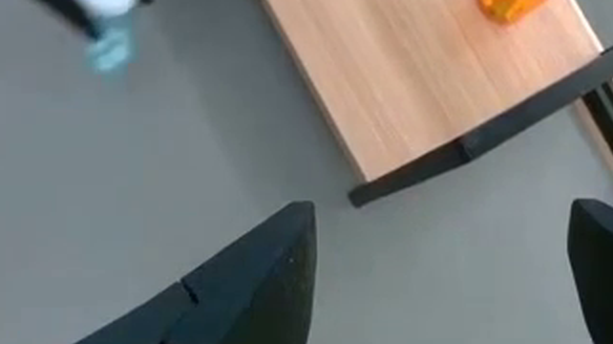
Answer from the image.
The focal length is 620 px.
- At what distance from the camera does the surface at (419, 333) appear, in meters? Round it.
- Depth: 0.40 m.
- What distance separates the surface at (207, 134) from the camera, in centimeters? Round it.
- The depth is 40 cm.
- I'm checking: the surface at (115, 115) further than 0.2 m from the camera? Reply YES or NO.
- YES
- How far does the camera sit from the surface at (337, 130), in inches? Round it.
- The surface at (337, 130) sits about 15 in away.
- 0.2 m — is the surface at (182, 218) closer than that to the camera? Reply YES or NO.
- NO
